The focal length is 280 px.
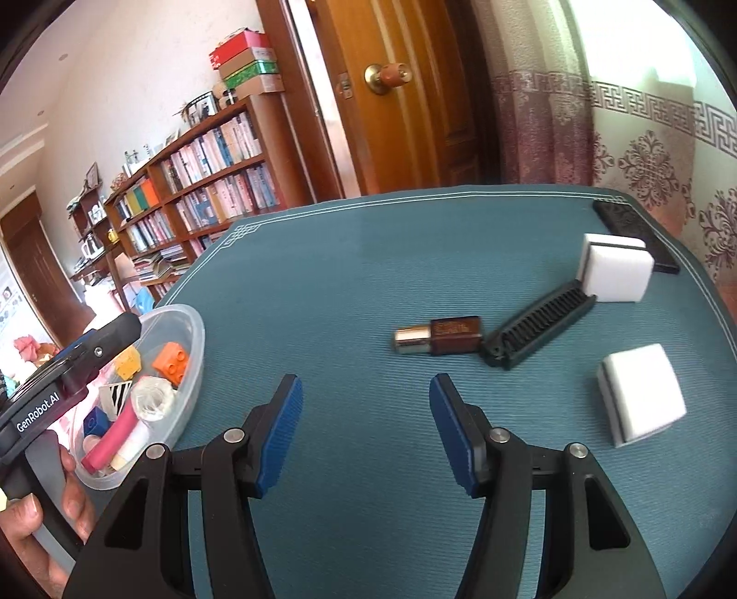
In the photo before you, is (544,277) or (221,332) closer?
(544,277)

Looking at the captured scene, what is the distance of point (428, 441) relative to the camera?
0.474 ft

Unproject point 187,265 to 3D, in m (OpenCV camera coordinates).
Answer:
(-1.087, -0.260, 1.490)

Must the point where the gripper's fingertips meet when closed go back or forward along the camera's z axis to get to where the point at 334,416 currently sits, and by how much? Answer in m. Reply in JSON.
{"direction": "forward", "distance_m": 0.043}

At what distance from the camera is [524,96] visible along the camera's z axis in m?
0.368

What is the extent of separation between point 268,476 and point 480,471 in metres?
0.060

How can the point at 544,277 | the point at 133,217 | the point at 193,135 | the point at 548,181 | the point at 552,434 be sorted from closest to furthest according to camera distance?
1. the point at 552,434
2. the point at 544,277
3. the point at 548,181
4. the point at 193,135
5. the point at 133,217

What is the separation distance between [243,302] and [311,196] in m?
1.067

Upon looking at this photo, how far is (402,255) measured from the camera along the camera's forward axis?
29.3 cm

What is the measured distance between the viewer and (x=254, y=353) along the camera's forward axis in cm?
23.3

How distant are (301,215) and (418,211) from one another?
21.2cm

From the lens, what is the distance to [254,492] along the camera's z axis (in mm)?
60

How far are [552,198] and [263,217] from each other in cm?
51.7

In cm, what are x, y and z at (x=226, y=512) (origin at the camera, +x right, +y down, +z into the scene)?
(-3.1, 4.6, 4.6)

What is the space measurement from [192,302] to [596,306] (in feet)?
1.481

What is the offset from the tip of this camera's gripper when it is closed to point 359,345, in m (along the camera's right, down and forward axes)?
(-0.004, -0.008, 0.084)

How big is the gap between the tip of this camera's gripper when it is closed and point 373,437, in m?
0.048

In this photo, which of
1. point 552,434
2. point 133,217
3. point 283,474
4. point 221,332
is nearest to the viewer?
point 552,434

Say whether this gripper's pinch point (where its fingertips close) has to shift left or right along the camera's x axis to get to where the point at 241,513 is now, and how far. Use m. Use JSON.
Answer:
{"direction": "left", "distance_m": 0.029}

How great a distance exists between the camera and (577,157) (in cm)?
36.5

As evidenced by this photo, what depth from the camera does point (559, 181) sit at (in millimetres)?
423

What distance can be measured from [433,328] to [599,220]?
301 mm

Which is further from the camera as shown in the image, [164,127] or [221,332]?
[164,127]

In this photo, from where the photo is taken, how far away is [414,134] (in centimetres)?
55.0

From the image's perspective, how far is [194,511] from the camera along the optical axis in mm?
127

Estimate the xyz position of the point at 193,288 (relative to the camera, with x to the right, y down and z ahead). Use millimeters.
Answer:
(-253, -28, 366)

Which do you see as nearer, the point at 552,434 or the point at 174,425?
the point at 552,434
